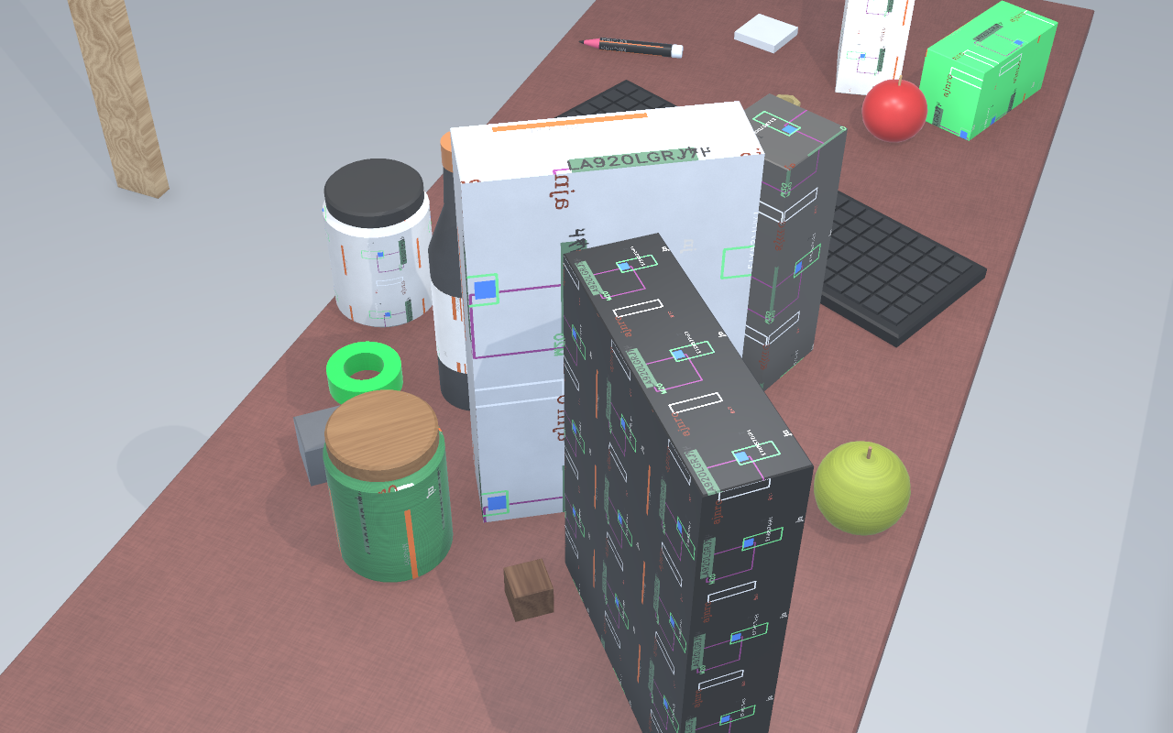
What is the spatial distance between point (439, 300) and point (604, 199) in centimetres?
23.6

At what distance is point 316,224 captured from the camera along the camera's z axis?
235.5 centimetres

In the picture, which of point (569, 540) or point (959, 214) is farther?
point (959, 214)

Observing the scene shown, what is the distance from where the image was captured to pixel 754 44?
1.499 m

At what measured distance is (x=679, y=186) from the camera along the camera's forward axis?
830mm

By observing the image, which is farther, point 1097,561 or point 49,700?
point 1097,561

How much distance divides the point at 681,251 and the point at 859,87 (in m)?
0.639

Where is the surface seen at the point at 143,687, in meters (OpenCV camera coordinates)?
(-0.287, 0.208, 0.899)

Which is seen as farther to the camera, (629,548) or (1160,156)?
(1160,156)

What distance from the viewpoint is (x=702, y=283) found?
0.885m

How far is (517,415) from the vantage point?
0.935 metres

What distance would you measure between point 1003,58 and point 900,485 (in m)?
0.563

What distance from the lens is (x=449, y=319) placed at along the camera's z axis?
1028mm

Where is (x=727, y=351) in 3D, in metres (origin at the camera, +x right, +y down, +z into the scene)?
(0.074, -0.008, 0.728)

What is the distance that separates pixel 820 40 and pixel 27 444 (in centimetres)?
123.5

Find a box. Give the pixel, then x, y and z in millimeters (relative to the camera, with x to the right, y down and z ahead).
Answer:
[986, 69], at (381, -283, 1321)

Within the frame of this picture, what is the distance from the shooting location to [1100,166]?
8.186ft

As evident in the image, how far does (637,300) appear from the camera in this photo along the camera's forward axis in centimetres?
75.7
